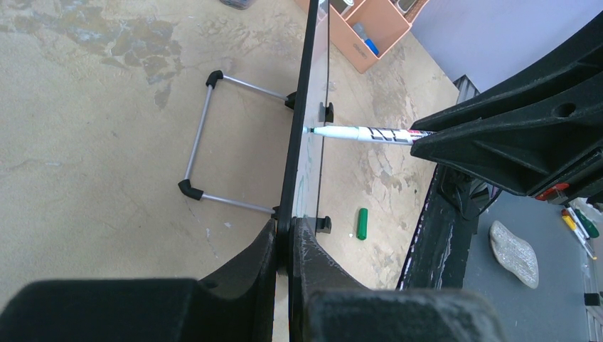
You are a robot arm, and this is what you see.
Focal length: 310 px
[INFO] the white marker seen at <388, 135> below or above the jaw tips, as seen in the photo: Above
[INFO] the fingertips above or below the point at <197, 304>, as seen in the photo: Above
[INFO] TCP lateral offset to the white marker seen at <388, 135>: Right by 0.063 metres
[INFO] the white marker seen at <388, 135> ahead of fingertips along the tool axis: 0.074 metres
